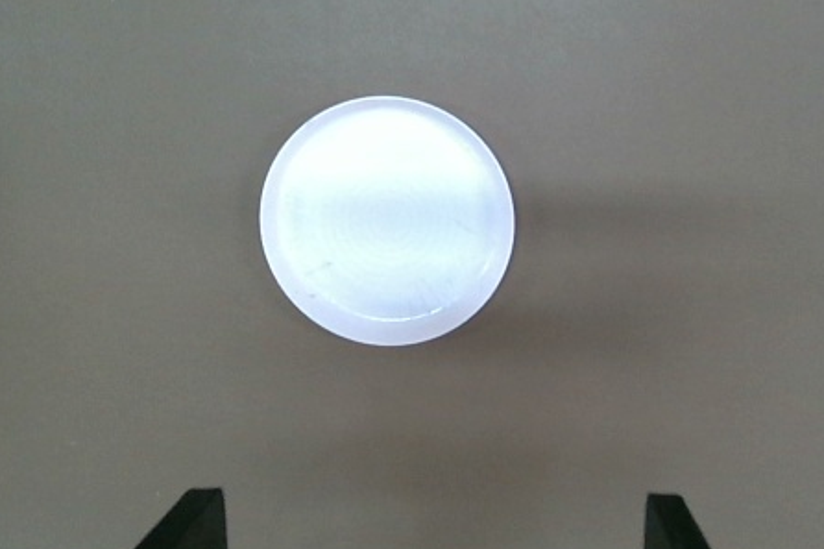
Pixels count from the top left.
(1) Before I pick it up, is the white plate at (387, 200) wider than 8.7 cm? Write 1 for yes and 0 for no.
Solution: 1
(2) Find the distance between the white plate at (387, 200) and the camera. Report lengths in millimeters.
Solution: I'd estimate 527 mm.
